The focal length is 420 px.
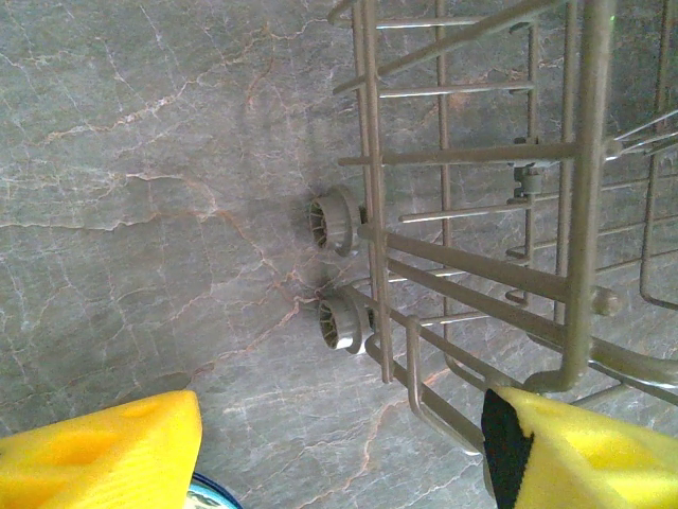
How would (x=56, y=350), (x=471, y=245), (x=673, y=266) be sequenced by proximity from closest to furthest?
(x=56, y=350) → (x=471, y=245) → (x=673, y=266)

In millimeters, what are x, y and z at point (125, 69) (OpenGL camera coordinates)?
(-91, 81, -180)

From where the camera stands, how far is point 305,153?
216 millimetres

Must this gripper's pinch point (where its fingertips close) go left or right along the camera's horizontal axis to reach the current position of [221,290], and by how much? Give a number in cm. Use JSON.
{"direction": "left", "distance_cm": 5.8}

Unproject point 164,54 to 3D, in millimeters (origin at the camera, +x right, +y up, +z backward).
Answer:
(-75, 90, -184)

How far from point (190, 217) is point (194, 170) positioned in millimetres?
23

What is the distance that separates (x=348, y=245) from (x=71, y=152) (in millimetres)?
128

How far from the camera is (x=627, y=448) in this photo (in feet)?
0.223

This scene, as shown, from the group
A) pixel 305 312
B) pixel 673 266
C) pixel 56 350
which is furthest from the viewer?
pixel 673 266

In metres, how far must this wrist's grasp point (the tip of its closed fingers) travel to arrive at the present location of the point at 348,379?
0.160

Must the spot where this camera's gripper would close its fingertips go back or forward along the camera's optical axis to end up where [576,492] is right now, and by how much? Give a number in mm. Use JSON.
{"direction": "back", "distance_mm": 36}

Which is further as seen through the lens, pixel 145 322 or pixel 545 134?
pixel 545 134

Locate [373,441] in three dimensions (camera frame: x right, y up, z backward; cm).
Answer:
(2.5, -11.8, -26.3)

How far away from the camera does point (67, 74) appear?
17.2 cm

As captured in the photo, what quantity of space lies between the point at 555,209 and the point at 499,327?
0.092 m

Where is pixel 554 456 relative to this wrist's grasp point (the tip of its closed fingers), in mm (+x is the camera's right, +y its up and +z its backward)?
(33, 4, 30)

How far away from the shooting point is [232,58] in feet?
0.640

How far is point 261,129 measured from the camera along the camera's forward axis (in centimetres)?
20.6

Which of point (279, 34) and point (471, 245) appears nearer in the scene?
point (279, 34)

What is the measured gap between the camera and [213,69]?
0.633 feet

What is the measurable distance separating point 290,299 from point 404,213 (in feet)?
0.270

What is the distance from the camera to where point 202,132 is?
196 millimetres

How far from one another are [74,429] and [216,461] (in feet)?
0.571

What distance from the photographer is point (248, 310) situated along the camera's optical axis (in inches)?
8.61

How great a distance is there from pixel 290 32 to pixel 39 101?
0.115m

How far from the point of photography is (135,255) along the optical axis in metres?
0.193
